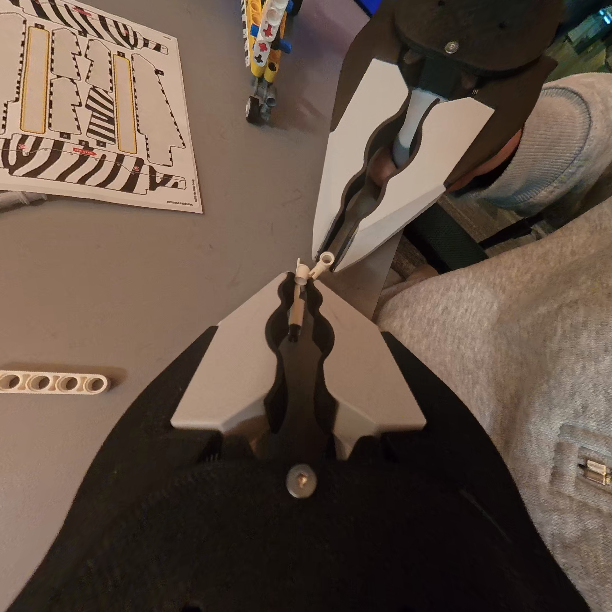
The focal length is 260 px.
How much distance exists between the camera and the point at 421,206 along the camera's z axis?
12.3 centimetres

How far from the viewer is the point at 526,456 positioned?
0.356 ft

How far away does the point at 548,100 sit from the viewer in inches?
7.30

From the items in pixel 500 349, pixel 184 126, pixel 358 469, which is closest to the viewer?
pixel 358 469

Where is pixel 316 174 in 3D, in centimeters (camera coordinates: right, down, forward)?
(0.8, -10.4, 20.3)

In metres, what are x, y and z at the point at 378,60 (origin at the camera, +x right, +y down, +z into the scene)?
(0.036, -0.121, 0.126)

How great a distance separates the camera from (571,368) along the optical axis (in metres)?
0.113

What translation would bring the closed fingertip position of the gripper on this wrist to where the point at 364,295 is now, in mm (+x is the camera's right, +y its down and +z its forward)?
(42, 7, 32)

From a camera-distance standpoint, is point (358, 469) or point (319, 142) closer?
point (358, 469)

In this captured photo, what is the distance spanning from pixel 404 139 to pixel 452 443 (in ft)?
0.538

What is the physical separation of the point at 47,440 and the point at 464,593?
0.428 ft

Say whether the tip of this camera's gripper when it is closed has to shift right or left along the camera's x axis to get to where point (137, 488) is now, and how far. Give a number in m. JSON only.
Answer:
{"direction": "left", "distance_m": 0.034}

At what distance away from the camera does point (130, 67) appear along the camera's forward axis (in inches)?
6.19

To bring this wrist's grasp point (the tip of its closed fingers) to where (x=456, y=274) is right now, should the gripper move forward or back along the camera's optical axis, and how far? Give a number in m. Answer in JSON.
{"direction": "forward", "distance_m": 0.035}

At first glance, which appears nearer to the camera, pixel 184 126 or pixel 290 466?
pixel 290 466

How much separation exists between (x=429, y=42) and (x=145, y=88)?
0.527 feet

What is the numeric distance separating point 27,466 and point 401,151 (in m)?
0.231

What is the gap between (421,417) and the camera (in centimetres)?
6.6

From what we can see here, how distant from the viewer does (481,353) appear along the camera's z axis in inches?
5.68

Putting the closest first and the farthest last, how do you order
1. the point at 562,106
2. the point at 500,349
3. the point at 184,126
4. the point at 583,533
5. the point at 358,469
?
the point at 358,469 < the point at 583,533 < the point at 500,349 < the point at 184,126 < the point at 562,106

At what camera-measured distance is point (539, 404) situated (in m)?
0.114

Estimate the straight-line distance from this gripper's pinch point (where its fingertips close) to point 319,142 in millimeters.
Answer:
140

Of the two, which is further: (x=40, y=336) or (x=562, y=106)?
(x=562, y=106)

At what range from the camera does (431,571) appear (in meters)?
0.040

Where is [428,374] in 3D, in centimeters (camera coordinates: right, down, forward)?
(3.7, 2.1, 7.8)

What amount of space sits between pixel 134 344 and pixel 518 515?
13.6 centimetres

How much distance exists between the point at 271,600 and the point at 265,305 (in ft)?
0.273
